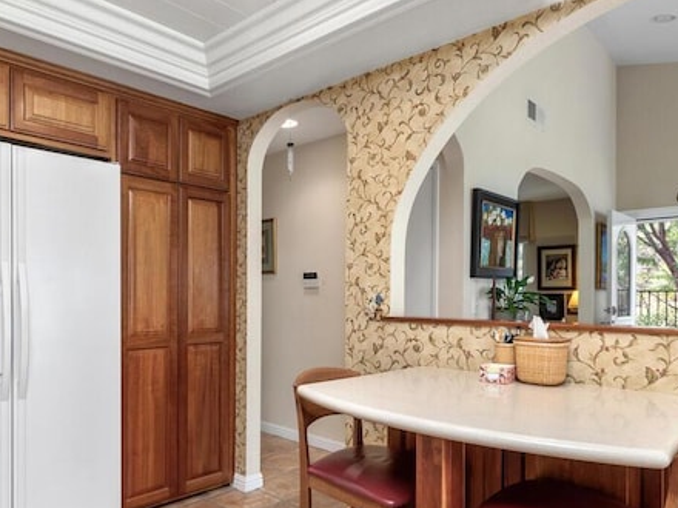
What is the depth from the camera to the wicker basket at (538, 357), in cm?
182.1
